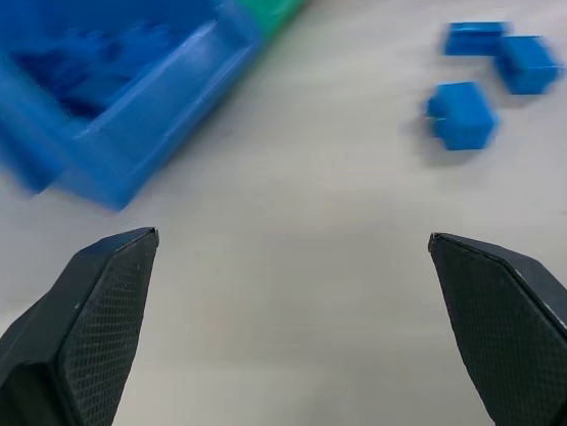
### Of the surface at column 123, row 174 and the surface at column 59, row 415, which has the smaller depth?
the surface at column 59, row 415

### Of the surface at column 296, row 407 and the surface at column 28, row 177, which has the smaller depth?
the surface at column 296, row 407

### Of the surface at column 110, row 327 and the surface at column 88, row 174, which has the smaller depth?
the surface at column 110, row 327

### Report the depth value at the surface at column 147, row 135. In centimeters, please. Say it as you would aloud.
sixteen centimetres

